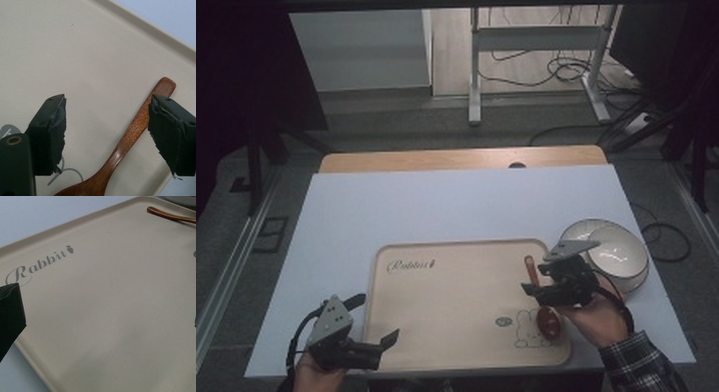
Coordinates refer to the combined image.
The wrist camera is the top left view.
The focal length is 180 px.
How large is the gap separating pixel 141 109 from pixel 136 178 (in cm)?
5.8

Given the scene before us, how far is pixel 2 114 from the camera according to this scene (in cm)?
16.6

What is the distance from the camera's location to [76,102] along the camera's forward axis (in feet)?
0.555

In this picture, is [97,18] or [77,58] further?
[97,18]

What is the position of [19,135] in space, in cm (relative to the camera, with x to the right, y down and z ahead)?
(-3.1, 1.5, 6.9)

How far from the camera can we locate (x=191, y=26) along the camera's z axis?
0.689 ft

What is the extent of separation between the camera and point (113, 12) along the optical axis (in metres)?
0.214

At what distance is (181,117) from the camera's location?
2.98 inches

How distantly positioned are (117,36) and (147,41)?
33 millimetres

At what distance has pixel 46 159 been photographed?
7.1 cm

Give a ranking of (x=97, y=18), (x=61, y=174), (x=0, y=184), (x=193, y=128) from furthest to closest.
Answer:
(x=97, y=18) → (x=61, y=174) → (x=193, y=128) → (x=0, y=184)

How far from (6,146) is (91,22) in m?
0.186

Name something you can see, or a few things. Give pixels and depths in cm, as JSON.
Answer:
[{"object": "spoon", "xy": [124, 144], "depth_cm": 14.6}]

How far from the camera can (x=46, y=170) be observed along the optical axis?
0.072 m

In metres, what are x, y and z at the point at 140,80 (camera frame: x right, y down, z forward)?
(0.042, -0.017, 0.178)

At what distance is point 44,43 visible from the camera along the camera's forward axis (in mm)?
201

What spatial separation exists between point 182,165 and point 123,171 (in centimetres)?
7.7

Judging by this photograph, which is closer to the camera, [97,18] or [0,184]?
[0,184]
